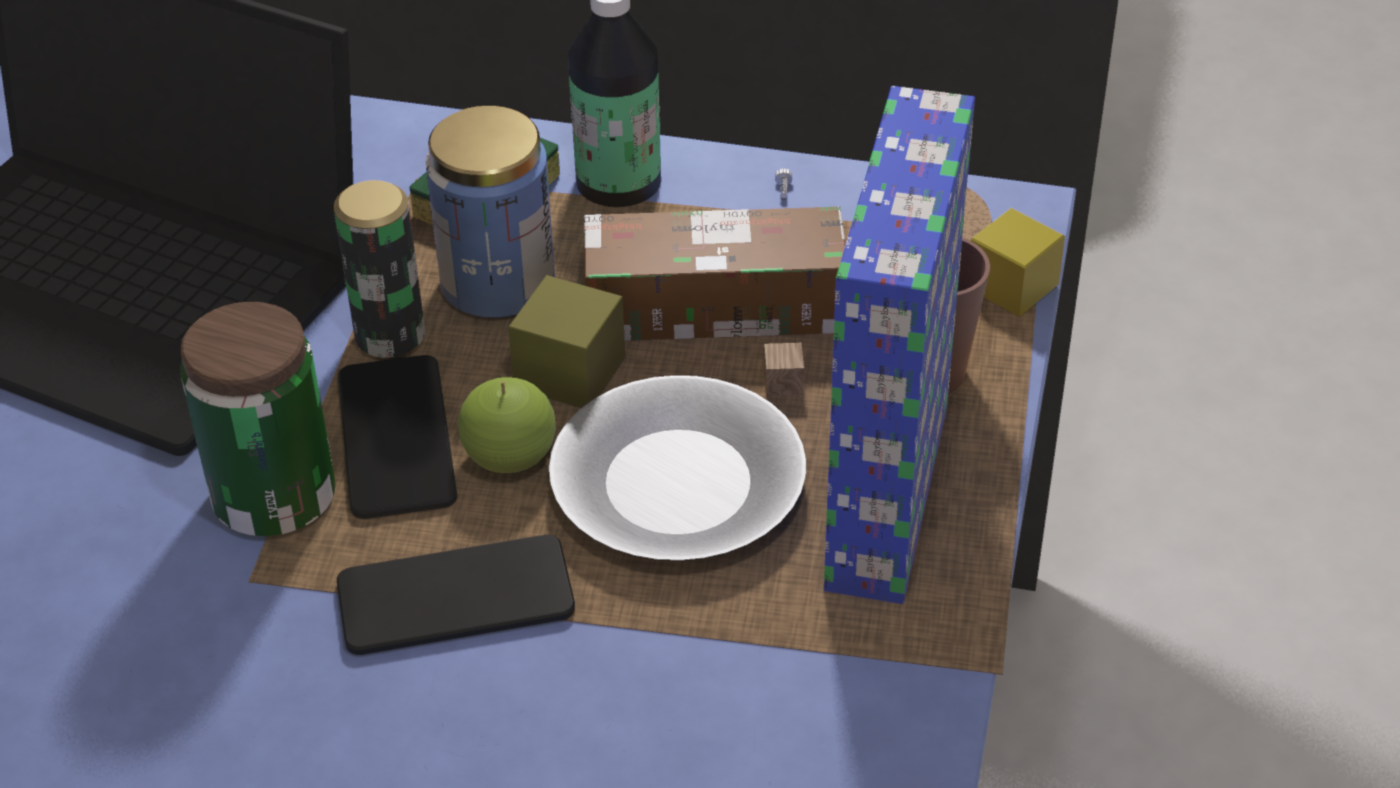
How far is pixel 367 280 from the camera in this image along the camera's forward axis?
1.613m

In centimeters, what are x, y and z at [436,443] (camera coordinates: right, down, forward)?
(-18.8, 3.5, 159.4)

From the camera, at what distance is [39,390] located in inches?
64.36

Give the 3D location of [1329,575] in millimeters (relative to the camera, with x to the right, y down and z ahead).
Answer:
(710, 205, 2519)

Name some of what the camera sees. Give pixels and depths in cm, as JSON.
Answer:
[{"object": "jar", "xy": [257, 418], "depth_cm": 145.8}, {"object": "bottle", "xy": [615, 107], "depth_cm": 172.8}]

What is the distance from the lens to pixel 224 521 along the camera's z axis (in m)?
1.541

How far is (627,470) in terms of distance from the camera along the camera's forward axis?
1.579m

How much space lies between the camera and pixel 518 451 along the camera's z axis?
1.547 meters

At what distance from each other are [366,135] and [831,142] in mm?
486

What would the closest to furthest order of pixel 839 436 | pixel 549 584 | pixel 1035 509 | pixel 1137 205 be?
pixel 839 436
pixel 549 584
pixel 1035 509
pixel 1137 205

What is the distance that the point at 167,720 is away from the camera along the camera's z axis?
143.0 cm

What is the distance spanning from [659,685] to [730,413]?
242 mm

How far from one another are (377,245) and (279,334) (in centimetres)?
14.4

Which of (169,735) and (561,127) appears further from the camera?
(561,127)

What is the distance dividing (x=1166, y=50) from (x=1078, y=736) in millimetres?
1270

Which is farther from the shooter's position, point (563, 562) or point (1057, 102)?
point (1057, 102)

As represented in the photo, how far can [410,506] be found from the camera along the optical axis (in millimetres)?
1552

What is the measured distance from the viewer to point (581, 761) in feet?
4.602
